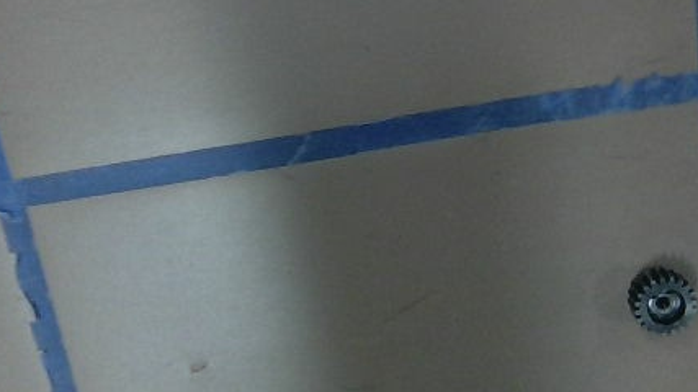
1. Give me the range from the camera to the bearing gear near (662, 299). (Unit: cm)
26.6 centimetres
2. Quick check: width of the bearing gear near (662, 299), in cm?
2.1 centimetres
